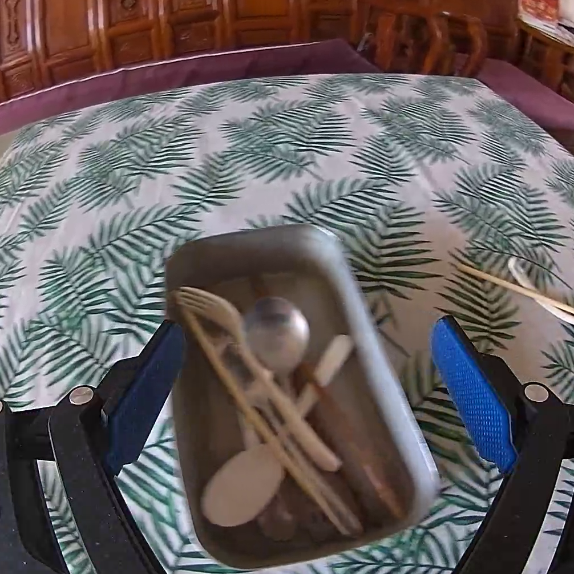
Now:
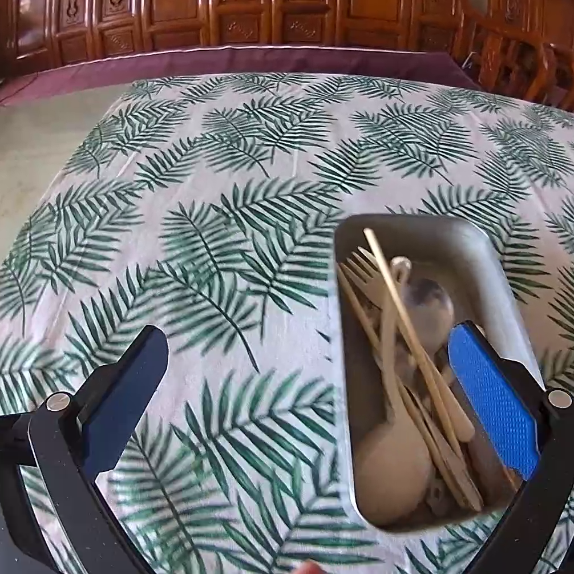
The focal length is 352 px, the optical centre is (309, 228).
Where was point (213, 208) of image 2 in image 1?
[82, 251]
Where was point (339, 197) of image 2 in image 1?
[198, 218]
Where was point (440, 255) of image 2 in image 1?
[292, 265]
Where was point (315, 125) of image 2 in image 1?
[182, 143]
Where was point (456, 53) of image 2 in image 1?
[351, 37]
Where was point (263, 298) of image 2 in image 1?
[124, 335]
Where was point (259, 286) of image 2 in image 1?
[122, 324]
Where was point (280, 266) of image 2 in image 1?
[139, 301]
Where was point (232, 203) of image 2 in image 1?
[98, 243]
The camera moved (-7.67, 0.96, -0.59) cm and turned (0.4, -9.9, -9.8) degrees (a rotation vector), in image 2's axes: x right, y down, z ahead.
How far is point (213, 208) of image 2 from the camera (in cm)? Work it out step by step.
In image 1: (82, 251)
Lens distortion: too large to triangulate
Depth by eye ~ 32.9 cm
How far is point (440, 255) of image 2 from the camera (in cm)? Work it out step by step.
In image 1: (292, 265)
Lens distortion: too large to triangulate
Depth by eye ~ 28.0 cm
